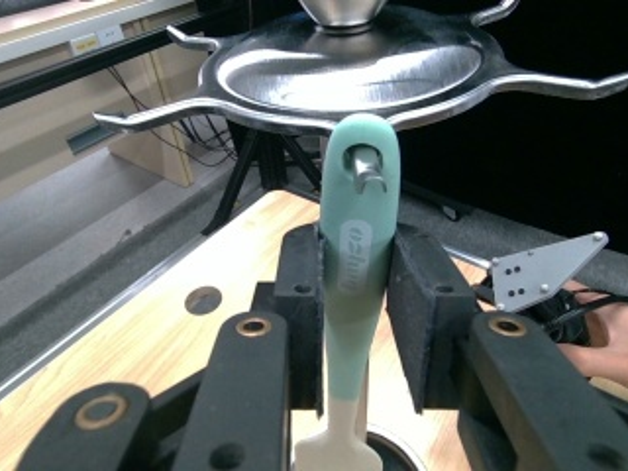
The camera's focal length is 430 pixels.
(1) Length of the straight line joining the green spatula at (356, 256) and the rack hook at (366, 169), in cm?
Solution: Approximately 2.6 cm.
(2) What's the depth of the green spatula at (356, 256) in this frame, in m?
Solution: 0.107 m.
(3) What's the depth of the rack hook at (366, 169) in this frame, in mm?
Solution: Around 89 mm.
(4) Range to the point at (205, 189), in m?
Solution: About 1.769 m.
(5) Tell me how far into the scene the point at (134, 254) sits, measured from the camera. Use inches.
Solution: Looks like 58.7 in.
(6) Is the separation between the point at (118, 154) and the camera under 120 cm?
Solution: nope
